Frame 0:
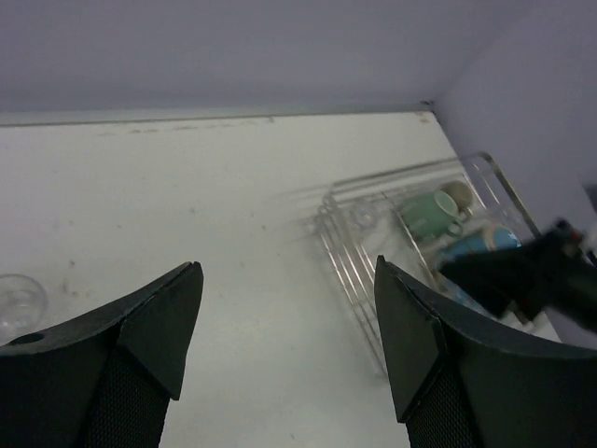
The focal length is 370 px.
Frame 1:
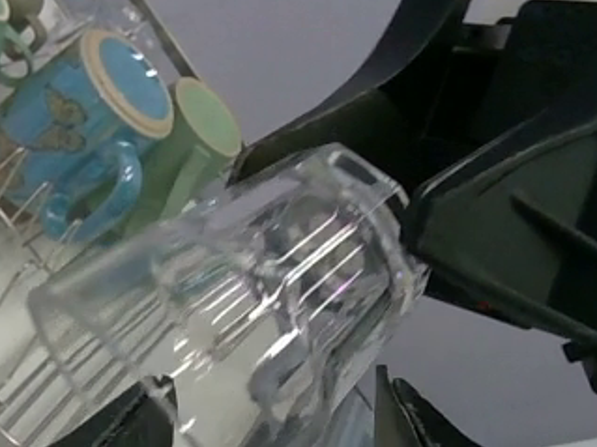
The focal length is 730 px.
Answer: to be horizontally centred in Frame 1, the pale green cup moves right.
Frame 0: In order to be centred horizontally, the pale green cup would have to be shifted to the left.
